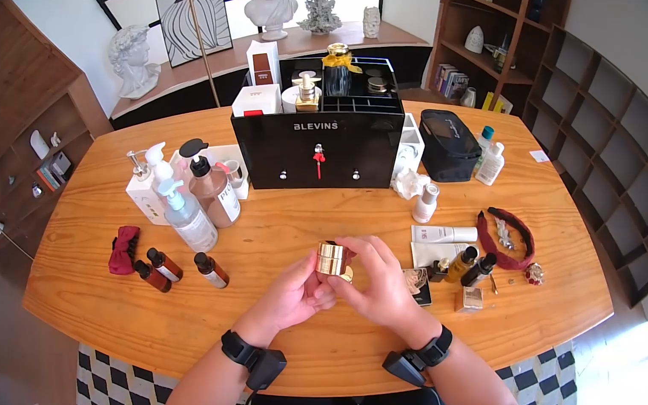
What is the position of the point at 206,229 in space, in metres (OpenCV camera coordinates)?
(-0.219, 0.049, 0.452)

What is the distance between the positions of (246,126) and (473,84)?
223.0 centimetres

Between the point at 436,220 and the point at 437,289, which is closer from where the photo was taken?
the point at 437,289

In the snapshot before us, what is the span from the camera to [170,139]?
673mm

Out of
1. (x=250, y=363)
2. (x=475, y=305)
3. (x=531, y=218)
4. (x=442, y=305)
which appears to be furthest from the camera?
(x=531, y=218)

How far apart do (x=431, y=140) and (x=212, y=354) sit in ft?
1.956

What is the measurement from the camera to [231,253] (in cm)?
47.9

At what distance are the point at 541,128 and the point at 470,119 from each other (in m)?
1.962

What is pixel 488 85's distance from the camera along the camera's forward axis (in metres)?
1.807

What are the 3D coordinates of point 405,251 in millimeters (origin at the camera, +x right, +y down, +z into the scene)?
(151, 90, 468)

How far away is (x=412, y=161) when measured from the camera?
1.753 feet

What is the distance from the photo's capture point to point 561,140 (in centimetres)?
159.4

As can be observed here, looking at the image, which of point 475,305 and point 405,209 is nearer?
point 475,305

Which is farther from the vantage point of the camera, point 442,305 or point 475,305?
point 442,305

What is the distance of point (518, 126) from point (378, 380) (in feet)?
3.096

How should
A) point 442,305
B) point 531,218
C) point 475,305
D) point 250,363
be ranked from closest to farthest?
point 250,363
point 475,305
point 442,305
point 531,218

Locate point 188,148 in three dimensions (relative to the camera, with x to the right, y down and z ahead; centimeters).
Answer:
(-22.3, -9.2, 38.7)

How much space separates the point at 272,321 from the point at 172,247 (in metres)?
0.315

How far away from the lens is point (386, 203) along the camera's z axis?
54.3 cm

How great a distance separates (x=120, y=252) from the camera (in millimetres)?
437

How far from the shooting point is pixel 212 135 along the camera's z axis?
2.127 ft

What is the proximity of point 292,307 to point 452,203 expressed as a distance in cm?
41.5

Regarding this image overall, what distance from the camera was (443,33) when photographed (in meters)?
1.788
